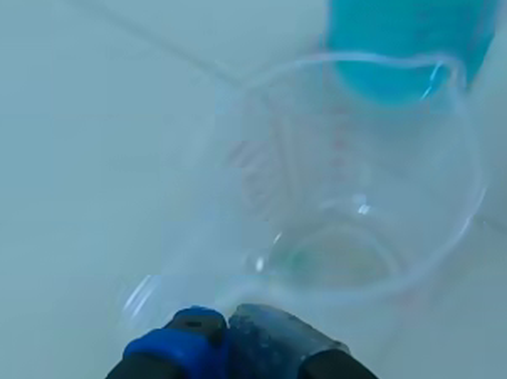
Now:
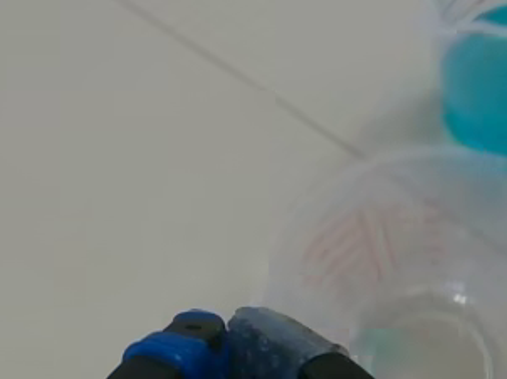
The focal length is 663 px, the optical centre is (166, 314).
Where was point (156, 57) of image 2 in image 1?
[54, 10]
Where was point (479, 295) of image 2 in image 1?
[380, 205]
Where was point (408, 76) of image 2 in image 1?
[299, 18]
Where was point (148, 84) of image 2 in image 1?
[48, 35]
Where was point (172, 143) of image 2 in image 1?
[77, 90]
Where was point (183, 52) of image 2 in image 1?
[81, 4]
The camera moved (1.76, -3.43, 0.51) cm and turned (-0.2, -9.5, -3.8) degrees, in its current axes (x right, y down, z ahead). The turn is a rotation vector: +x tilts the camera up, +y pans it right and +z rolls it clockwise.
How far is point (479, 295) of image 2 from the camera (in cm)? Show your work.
Match in image 1: (380, 205)
Lens distortion: small
Without the rotation = (380, 205) rotated by (0.2, 9.5, 3.8) degrees = (517, 214)
Shift in y = 214 - 295 = -81 px
Pixels from centre = 214 - 314 = -100 px
Depth = (focal length × move down - pixels from centre × move ahead) / shift = (663 × (-3.43) - (-100) × 0.51) / (-81) = (-2274.09 - (-51)) / (-81) = -2223.09 / (-81) = 27.4 cm
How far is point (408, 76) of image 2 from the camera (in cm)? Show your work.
Match in image 1: (299, 18)
Lens distortion: small
Without the rotation = (299, 18) rotated by (0.2, 9.5, 3.8) degrees = (440, 14)
Shift in y = 14 - 76 = -62 px
Pixels from centre = 14 - 314 = -300 px
Depth = (focal length × move down - pixels from centre × move ahead) / shift = (663 × (-3.43) - (-300) × 0.51) / (-62) = (-2274.09 - (-153)) / (-62) = -2121.09 / (-62) = 34.2 cm
